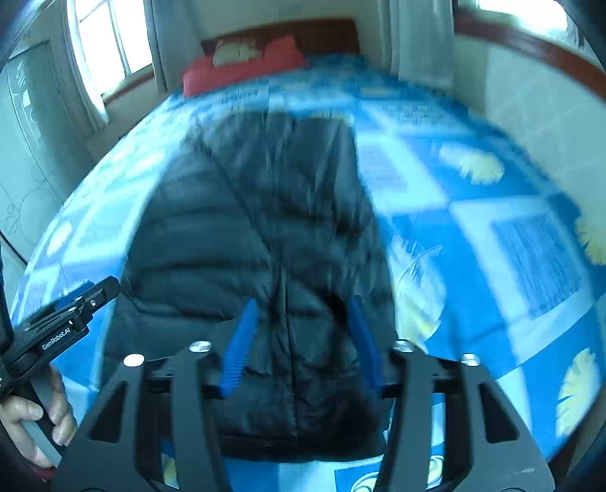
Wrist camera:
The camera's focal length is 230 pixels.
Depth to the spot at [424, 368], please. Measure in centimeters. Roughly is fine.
The spot at [424, 368] sits about 6 centimeters away.
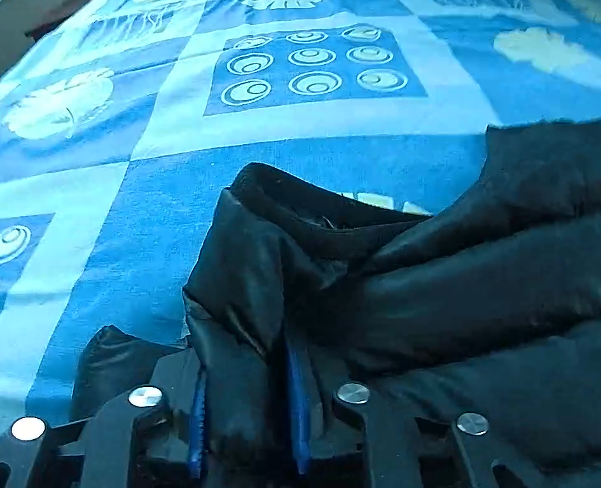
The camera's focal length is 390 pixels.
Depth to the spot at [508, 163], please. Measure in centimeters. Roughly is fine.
The spot at [508, 163] sits about 15 centimeters away.
